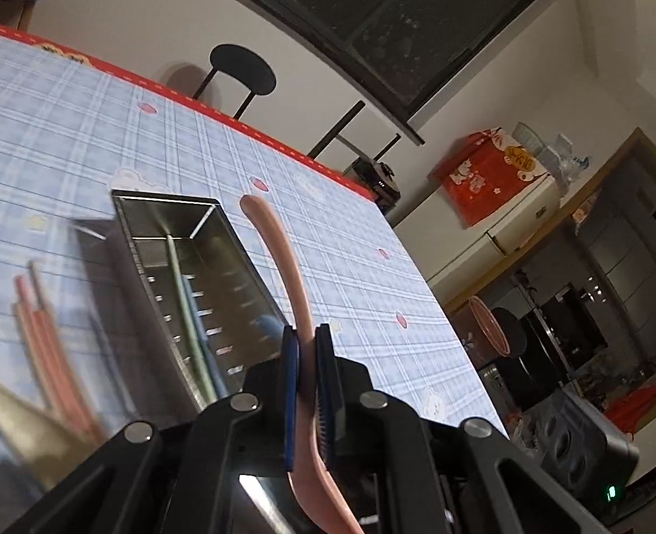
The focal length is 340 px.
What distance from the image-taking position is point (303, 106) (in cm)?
132.2

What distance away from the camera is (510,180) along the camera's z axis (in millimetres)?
1632

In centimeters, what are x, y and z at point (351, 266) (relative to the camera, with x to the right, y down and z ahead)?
(3.2, -0.1, 46.5)

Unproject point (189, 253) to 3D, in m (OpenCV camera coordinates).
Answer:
(-0.112, -0.010, 0.258)

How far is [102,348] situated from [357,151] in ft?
5.36

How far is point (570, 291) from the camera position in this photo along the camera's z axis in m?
3.03

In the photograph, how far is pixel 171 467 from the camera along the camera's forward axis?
61 mm

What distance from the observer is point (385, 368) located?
360 millimetres

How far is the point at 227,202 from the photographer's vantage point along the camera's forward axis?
0.34 metres

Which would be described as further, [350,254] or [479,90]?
[479,90]

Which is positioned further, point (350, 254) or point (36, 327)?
point (350, 254)

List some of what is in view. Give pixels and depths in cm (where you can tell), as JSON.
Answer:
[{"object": "steel utensil tray", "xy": [244, 259], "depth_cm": 24.1}, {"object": "pink spoon", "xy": [287, 275]}]

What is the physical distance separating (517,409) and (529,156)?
8.610 feet

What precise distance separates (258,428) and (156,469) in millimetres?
27

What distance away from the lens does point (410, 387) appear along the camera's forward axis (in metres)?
0.37

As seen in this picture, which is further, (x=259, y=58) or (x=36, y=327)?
(x=259, y=58)

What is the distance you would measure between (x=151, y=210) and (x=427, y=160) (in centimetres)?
196.3

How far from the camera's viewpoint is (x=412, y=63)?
1488mm
